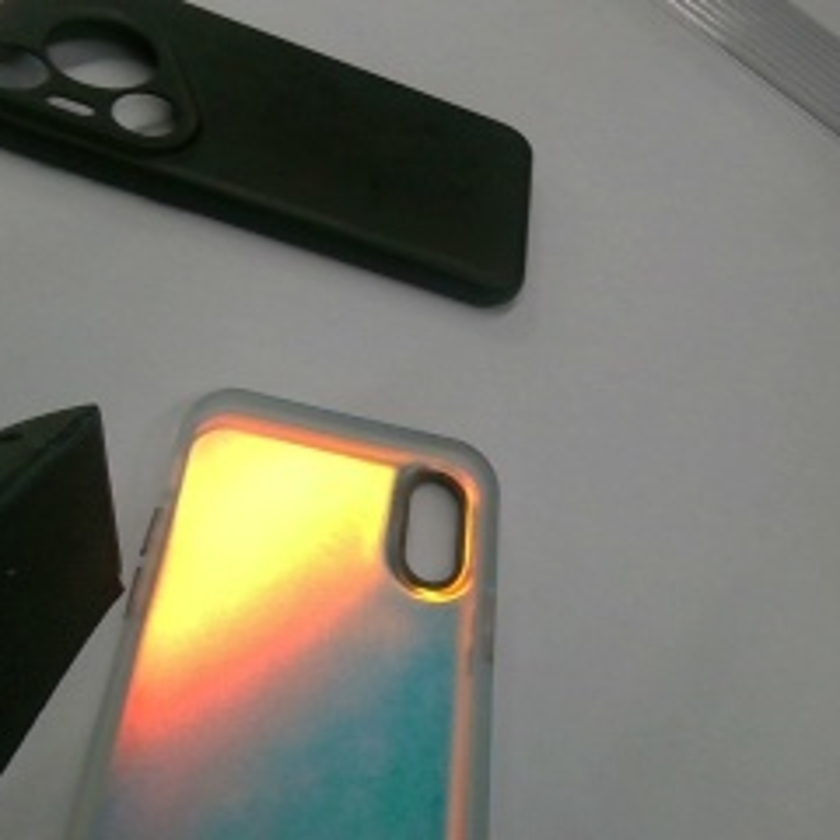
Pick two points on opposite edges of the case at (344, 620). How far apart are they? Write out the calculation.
Actual size ≈ 7.9 cm
Opposite edges: (131, 613), (495, 625)
Size in the image = √((495 − 131)² + (625 − 613)²) = 364 px
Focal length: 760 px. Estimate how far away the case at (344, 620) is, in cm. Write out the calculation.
Distance = focal length × actual size ÷ size in the image = 760 × 7.9 ÷ 364 = 16.5 cm
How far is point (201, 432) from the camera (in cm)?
17.6
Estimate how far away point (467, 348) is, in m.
0.21
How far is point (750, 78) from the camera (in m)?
0.35
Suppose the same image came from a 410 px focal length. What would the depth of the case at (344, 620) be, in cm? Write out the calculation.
Distance = focal length × actual size ÷ size in the image = 410 × 7.9 ÷ 364 = 8.9 cm
